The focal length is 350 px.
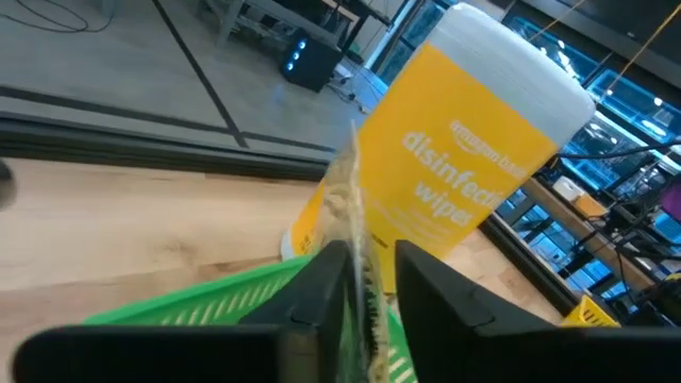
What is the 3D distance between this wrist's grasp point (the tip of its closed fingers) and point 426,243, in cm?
11.3

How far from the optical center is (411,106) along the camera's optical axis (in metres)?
0.198

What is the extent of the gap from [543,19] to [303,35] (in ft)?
9.853

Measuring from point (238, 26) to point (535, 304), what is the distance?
12.370 ft

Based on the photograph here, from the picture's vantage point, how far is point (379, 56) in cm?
502.8

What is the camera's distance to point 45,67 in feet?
5.237

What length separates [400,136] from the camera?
0.202 metres

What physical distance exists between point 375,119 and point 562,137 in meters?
0.107

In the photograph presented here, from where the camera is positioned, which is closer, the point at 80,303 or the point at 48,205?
the point at 80,303

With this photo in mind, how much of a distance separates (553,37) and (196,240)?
5.096 metres

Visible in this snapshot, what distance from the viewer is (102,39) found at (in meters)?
2.066

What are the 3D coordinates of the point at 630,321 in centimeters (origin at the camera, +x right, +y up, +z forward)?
(42.7, -18.8, 50.6)

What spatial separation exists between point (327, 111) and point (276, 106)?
0.786m

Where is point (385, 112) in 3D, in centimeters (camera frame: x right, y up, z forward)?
(2.7, 5.1, 21.4)

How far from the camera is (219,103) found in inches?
90.65

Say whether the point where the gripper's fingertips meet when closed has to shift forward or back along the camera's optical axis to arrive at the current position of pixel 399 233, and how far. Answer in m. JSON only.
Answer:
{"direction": "forward", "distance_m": 0.103}

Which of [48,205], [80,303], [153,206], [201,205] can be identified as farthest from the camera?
[201,205]

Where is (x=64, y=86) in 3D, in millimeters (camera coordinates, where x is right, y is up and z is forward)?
(-1285, 499, 1574)

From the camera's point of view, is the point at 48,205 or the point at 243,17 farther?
the point at 243,17

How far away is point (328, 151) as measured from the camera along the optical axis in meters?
2.740

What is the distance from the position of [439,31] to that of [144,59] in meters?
2.514

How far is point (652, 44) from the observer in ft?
11.834

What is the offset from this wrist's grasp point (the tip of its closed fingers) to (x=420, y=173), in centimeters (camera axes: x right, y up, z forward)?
(3.4, 3.1, 8.7)

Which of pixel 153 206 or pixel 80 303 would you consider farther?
pixel 153 206

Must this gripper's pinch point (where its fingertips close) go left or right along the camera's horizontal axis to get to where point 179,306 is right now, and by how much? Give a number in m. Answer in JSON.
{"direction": "left", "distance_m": 0.076}

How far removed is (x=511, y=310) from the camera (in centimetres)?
6.4

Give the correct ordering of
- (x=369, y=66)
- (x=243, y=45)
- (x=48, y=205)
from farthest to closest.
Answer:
(x=369, y=66) → (x=243, y=45) → (x=48, y=205)
